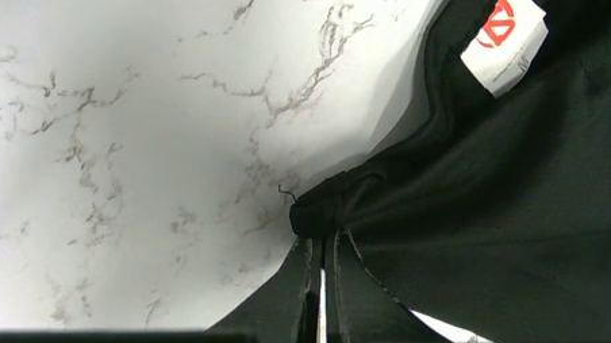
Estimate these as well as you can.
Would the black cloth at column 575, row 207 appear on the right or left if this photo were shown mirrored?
Left
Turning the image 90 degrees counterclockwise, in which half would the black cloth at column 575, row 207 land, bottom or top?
Top
